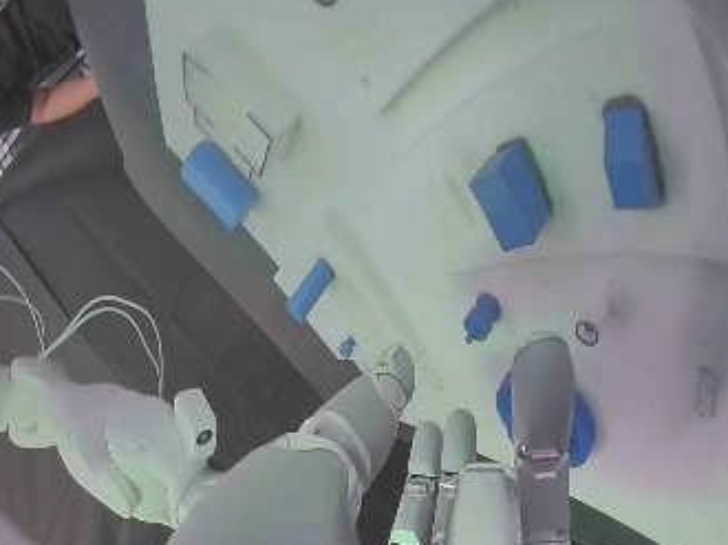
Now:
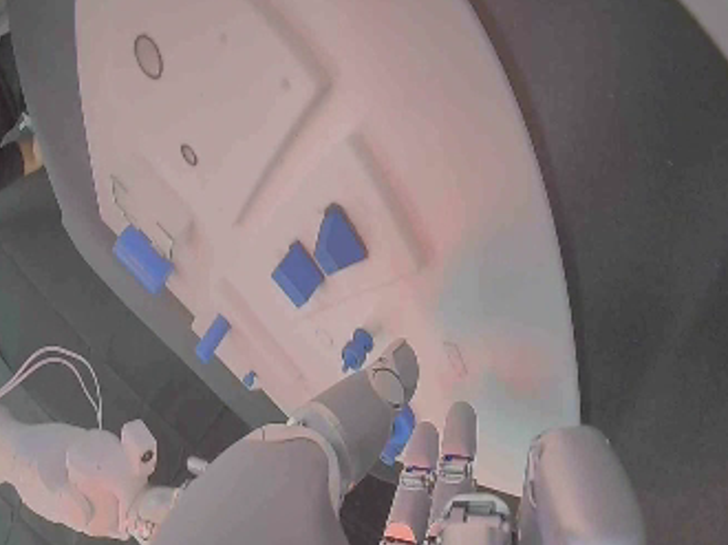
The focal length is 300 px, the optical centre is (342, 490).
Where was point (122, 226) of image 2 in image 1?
[192, 143]
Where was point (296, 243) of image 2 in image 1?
[513, 143]
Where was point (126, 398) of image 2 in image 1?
[191, 358]
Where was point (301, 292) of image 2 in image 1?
[526, 226]
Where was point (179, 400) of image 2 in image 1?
[248, 361]
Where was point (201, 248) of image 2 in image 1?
[307, 161]
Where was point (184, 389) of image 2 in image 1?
[253, 350]
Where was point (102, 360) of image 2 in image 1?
[168, 316]
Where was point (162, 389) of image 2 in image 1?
[229, 348]
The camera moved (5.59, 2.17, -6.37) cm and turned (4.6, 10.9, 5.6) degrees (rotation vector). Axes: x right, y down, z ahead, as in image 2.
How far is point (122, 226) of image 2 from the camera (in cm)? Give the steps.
Same point in image 1: (192, 143)
Lens distortion: too large to triangulate
Depth by eye ≈ 23.1 cm
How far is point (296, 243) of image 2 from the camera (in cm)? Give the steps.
Same point in image 1: (513, 143)
Lens distortion: too large to triangulate
Depth by eye ≈ 13.7 cm
